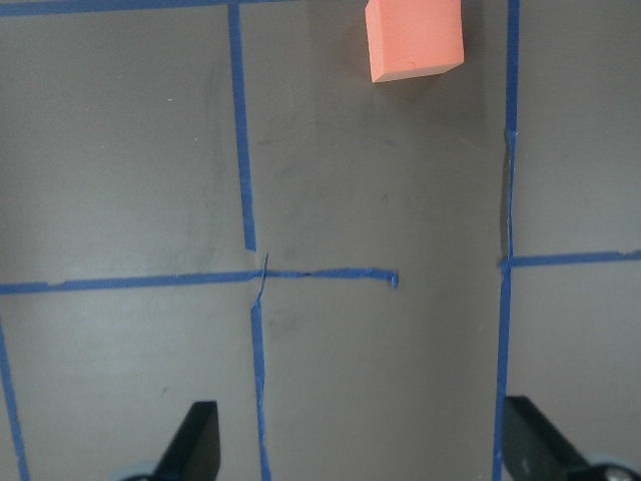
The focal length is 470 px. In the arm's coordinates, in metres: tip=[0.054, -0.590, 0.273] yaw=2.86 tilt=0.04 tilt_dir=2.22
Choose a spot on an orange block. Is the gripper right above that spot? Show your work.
Orange block: pixel (415, 35)
Where the gripper would land: (328, 266)
Offset right in the image: about 0.064 m
Offset up in the image: about 0.183 m
Image right, in the arm's axes = (cos(yaw), sin(yaw)) = (cos(2.86), sin(2.86)) = (-0.961, 0.278)
Image up, in the arm's axes = (-sin(yaw), cos(yaw)) = (-0.278, -0.961)
Move = offset right * image right + offset up * image up = 0.064 * (-0.961, 0.278) + 0.183 * (-0.278, -0.961) = (-0.112, -0.158) m
Target = tip + move = (0.054, -0.590) + (-0.112, -0.158) = (-0.058, -0.748) m
Length of the move = sqrt((-0.112)^2 + (-0.158)^2) = 0.194 m
Lined up (within 0.02 m)? 0.194 >= 0.02, so no
